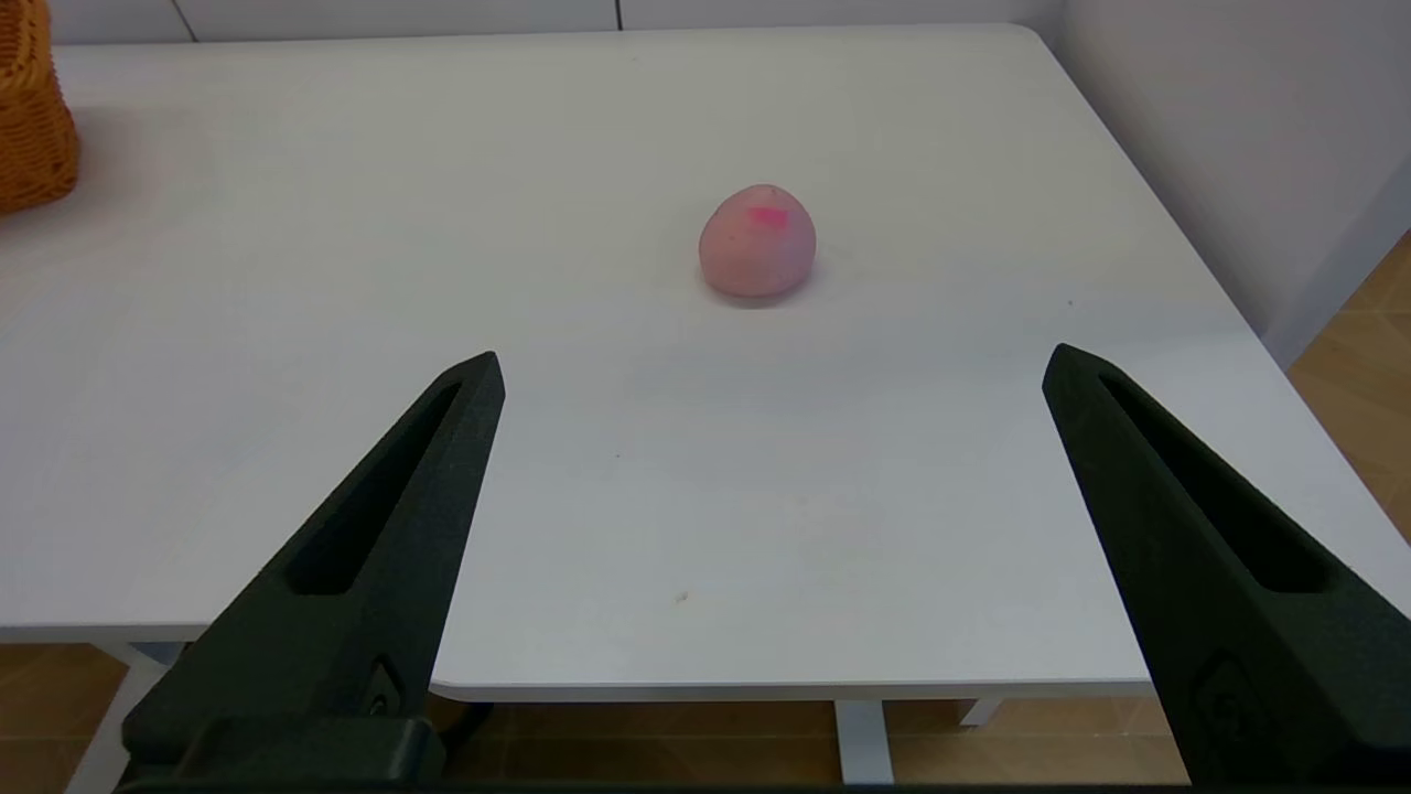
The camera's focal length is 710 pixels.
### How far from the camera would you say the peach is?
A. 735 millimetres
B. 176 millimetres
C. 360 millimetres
C

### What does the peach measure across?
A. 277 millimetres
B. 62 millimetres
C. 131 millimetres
B

